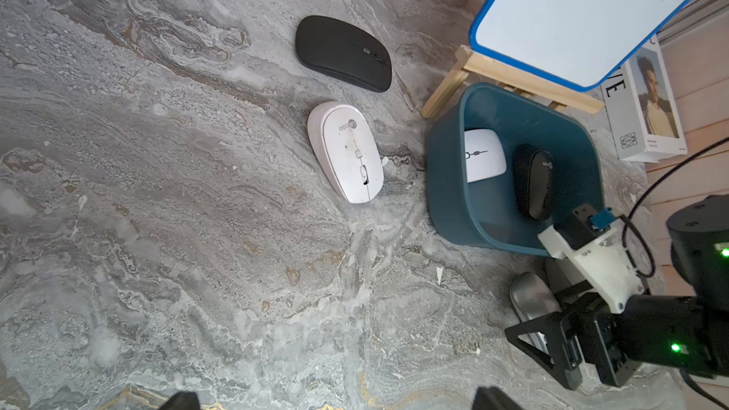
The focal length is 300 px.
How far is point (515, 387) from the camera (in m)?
0.34
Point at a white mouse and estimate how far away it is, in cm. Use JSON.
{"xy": [339, 133], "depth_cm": 27.7}
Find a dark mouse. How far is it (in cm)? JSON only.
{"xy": [336, 49], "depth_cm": 30.5}
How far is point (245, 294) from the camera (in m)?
0.24
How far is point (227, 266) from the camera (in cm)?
24.3
